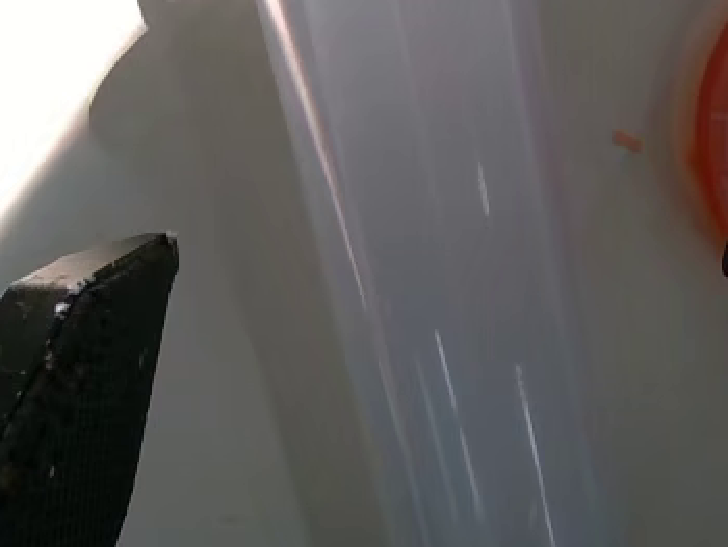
point (x=63, y=502)-point (x=674, y=163) closer to camera = Point (x=63, y=502).
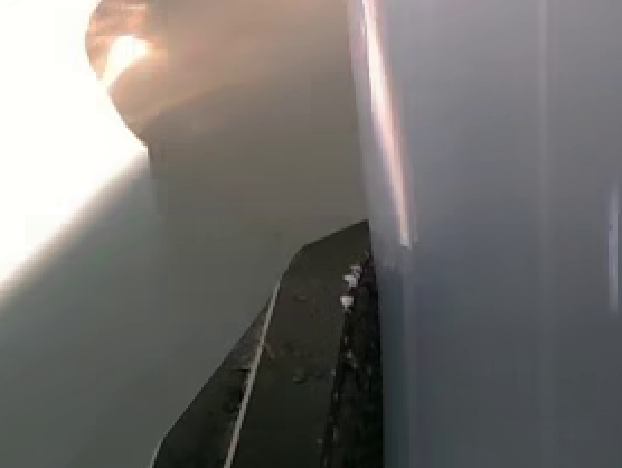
point (x=130, y=77)-point (x=421, y=283) closer to camera = Point (x=421, y=283).
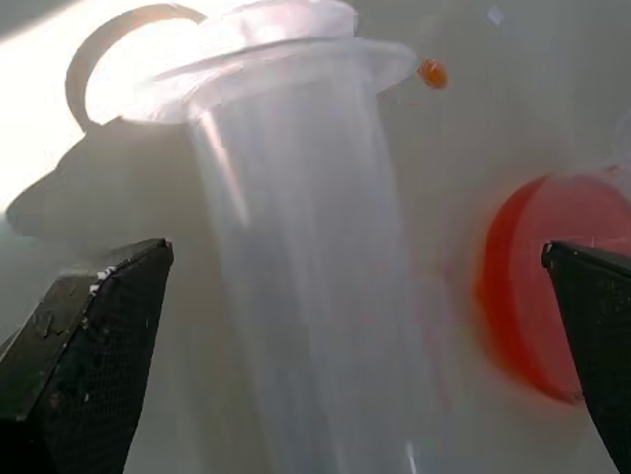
point (x=628, y=382)-point (x=14, y=93) closer to camera = Point (x=628, y=382).
